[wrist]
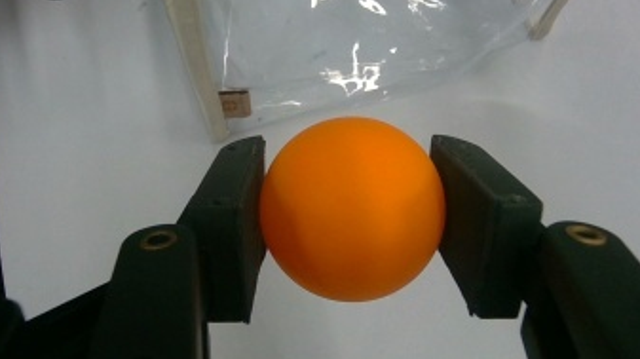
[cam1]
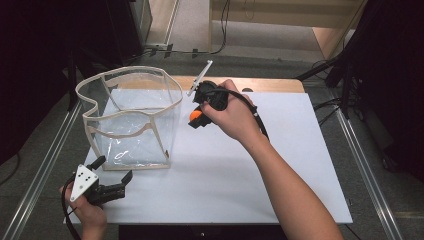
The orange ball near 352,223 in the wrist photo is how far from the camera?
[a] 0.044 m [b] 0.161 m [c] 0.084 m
[c] 0.084 m
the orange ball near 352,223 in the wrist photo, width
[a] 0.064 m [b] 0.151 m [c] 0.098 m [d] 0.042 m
[d] 0.042 m
